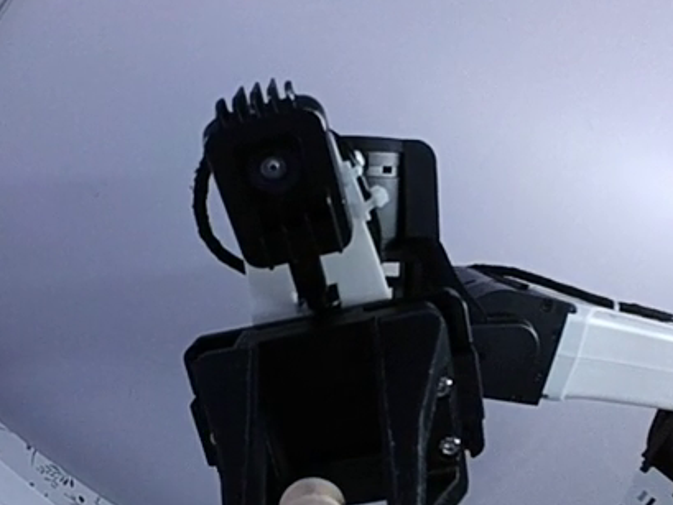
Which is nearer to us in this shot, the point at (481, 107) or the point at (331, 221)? the point at (331, 221)
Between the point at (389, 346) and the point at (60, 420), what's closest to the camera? the point at (389, 346)
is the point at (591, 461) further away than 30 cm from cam yes
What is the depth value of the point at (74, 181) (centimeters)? 52.4 cm
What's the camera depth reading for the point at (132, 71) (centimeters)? 52.1 cm
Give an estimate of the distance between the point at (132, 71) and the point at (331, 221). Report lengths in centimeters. 43.9 cm
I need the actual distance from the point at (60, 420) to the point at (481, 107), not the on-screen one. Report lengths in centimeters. 55.5 cm
